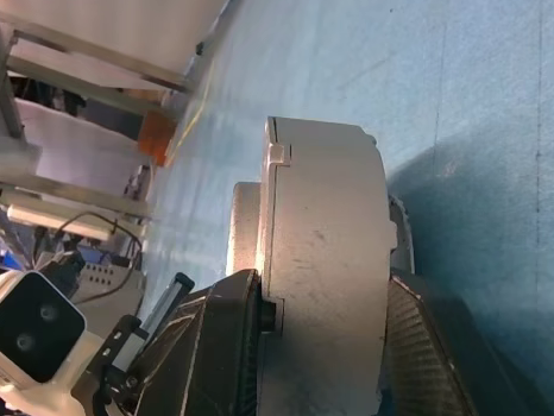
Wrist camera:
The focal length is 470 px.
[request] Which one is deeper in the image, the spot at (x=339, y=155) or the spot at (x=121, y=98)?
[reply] It's the spot at (x=121, y=98).
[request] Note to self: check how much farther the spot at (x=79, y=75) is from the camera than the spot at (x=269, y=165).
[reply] About 101.6 centimeters.
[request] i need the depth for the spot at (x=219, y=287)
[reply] Roughly 8.5 centimeters.
